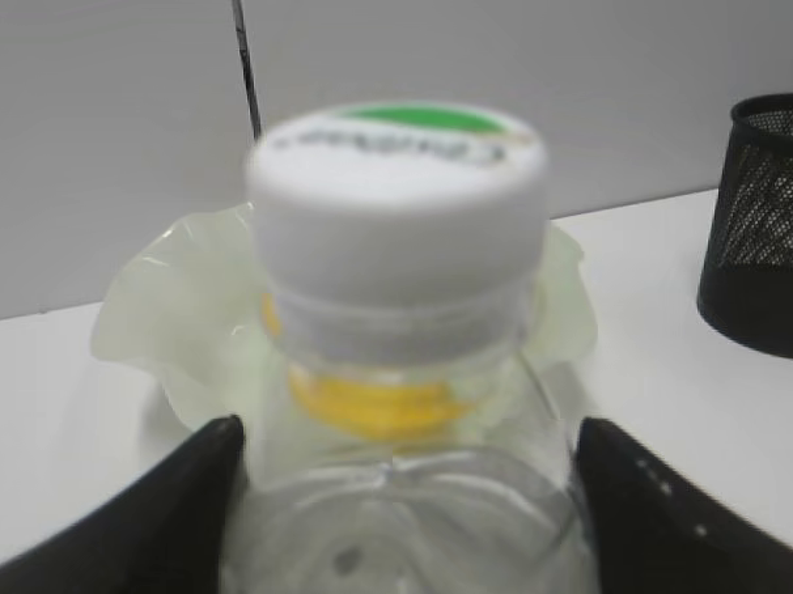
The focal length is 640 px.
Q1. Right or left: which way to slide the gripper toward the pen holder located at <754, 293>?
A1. Right

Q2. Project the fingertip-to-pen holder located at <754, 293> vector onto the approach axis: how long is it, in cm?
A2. 18.4 cm

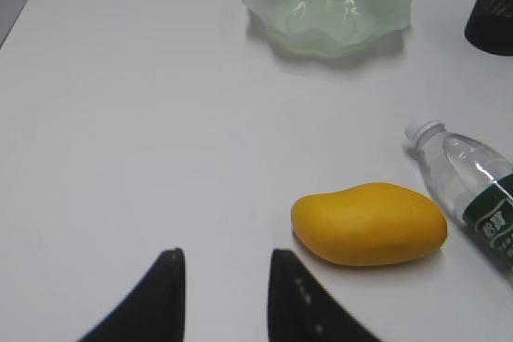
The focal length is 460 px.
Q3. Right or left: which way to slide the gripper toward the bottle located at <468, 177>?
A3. Right

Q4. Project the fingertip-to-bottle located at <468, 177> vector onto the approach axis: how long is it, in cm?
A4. 24.7 cm

